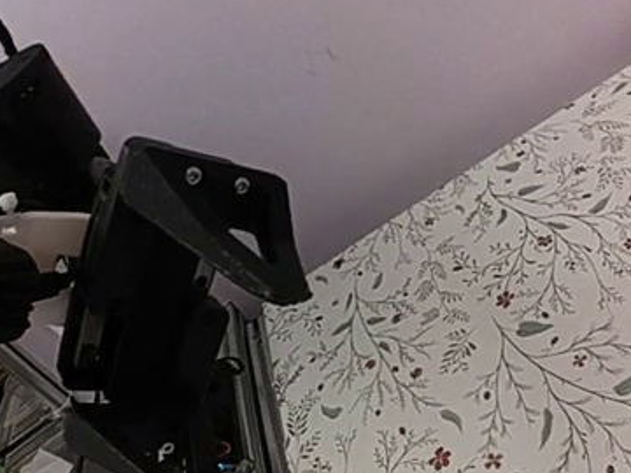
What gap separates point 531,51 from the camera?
730 mm

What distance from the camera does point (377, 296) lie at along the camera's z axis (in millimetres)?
638

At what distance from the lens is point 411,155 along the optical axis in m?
0.76

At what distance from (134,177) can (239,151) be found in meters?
0.52

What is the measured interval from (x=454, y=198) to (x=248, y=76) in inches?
11.11

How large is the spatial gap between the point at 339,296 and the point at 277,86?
256 mm

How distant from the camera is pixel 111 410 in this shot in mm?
229

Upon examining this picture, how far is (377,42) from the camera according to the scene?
690 mm

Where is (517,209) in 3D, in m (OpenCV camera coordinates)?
(0.214, -0.030, 0.608)

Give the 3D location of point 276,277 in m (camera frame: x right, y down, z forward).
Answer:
(-0.012, 0.013, 0.186)

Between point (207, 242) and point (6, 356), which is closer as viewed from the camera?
point (207, 242)

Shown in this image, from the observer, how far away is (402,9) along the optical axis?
0.68 meters

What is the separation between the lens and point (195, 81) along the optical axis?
0.67m

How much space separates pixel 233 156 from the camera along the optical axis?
71.9 centimetres

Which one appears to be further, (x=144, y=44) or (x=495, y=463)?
(x=144, y=44)

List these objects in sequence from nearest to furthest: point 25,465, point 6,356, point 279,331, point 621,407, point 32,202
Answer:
point 32,202 < point 621,407 < point 279,331 < point 6,356 < point 25,465

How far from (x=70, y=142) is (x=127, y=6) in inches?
16.52

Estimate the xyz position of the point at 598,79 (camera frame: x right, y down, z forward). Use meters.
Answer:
(0.399, -0.227, 0.765)

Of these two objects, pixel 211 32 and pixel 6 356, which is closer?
pixel 211 32

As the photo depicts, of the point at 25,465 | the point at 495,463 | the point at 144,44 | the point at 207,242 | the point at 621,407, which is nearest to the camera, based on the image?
the point at 207,242

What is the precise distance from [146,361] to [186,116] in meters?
0.48

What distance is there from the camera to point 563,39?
0.73m

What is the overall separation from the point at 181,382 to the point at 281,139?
0.50 metres
